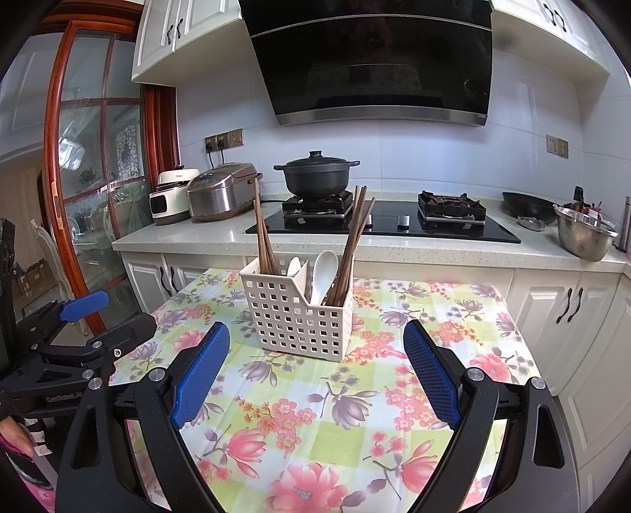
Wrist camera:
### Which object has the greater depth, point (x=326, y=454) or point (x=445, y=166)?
point (x=445, y=166)

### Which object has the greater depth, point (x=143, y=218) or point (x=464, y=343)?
point (x=143, y=218)

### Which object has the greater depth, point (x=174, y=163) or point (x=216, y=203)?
point (x=174, y=163)

